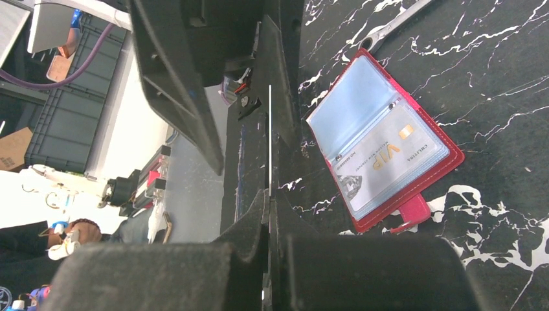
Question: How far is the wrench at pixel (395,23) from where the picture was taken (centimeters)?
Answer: 26.9

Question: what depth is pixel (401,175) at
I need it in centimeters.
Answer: 21.9

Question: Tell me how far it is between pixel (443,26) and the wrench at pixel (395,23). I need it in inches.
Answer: 1.9

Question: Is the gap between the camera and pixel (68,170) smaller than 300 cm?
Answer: yes

